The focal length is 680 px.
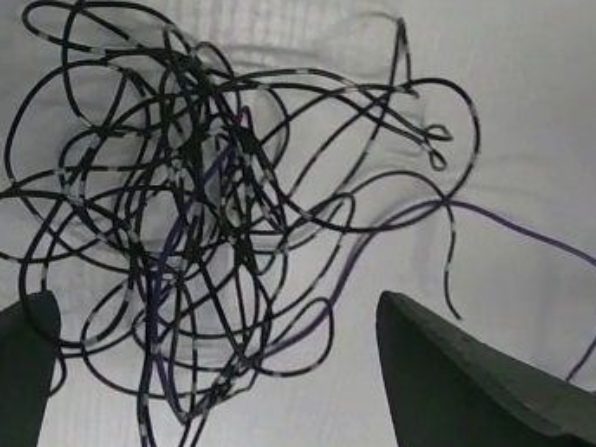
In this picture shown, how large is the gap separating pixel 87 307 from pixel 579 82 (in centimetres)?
18.0

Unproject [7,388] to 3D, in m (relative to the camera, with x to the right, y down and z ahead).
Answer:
(-0.050, 0.029, 0.110)

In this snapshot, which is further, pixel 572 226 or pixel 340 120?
pixel 572 226

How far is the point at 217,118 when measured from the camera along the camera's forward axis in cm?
19.3

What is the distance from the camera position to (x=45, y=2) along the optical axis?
6.59 inches

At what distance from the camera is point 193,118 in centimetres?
18.7

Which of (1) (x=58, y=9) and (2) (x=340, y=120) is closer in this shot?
(1) (x=58, y=9)

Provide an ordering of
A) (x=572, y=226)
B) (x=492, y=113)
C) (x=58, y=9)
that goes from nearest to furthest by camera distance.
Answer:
(x=58, y=9) < (x=492, y=113) < (x=572, y=226)

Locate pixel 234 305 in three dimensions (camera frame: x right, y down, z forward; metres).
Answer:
(-0.022, 0.027, 0.220)

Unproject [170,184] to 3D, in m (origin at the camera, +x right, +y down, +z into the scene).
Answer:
(-0.038, -0.011, 0.194)

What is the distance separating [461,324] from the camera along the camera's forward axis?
0.259 metres

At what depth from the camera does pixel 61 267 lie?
0.193m

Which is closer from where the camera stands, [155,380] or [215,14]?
[215,14]

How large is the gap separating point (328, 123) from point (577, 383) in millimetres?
168

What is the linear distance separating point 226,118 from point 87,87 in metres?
0.039

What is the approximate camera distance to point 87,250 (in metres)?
0.194

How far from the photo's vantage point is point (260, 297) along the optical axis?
0.723ft

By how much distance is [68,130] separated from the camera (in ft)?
0.591

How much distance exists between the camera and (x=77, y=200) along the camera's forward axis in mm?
187

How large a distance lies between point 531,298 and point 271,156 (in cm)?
12.4

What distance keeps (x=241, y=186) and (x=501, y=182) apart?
9.6cm

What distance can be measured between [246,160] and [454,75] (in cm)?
7.4

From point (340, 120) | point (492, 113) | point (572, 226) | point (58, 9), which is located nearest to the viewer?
point (58, 9)
